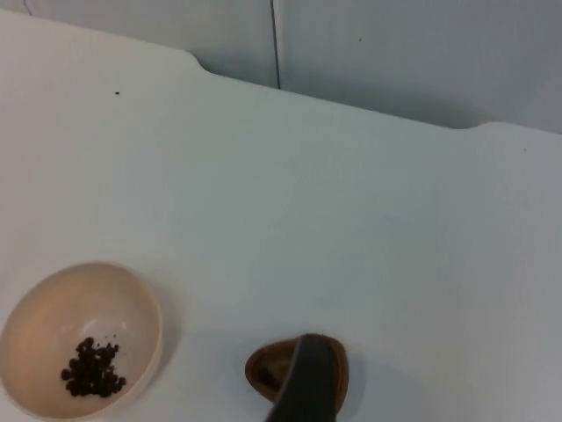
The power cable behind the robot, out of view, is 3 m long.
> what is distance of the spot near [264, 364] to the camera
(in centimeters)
It's 50.6 centimetres away.
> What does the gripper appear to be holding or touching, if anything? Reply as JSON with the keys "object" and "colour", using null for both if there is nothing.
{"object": "rounded triangular item", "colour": "brown"}
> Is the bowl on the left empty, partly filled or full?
Partly filled
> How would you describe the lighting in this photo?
Dim and cool, with soft shadows
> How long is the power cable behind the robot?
3 m
